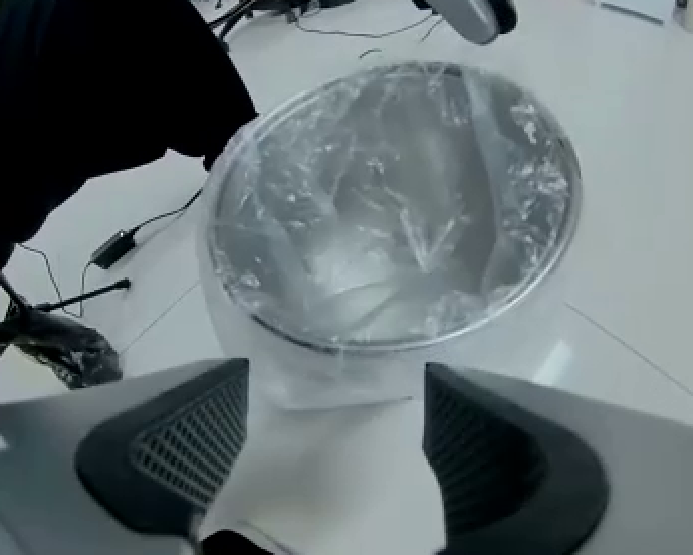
Input: Report the depth value at the point at (350, 57).
[a] 83.2 centimeters [b] 125.9 centimeters [c] 55.0 centimeters [d] 190.5 centimeters
Output: [a]
Input: The point at (543, 35) — depth?
[a] 16.8 centimeters [b] 32.9 centimeters [c] 64.5 centimeters
Output: [c]
Input: Checking: how far is the point at (545, 17) from my camera right now?
[a] 105.7 centimeters [b] 162.3 centimeters [c] 68.8 centimeters
Output: [c]
